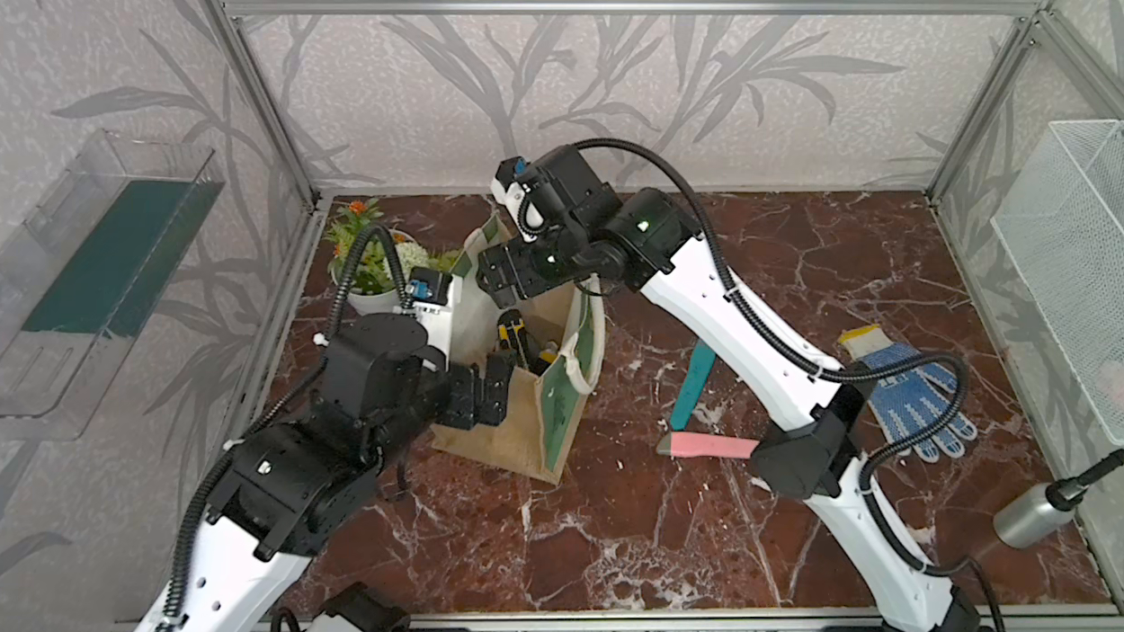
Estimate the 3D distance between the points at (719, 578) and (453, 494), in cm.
35.6
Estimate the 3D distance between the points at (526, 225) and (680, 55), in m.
0.514
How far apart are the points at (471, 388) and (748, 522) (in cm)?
46.3
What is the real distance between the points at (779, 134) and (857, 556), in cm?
75.0
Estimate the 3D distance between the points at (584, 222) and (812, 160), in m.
0.772
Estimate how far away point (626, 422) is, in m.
0.942
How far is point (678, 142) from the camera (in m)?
1.190
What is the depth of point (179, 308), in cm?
91.9
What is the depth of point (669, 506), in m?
0.869
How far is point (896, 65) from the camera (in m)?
1.075
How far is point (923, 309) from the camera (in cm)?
106.9
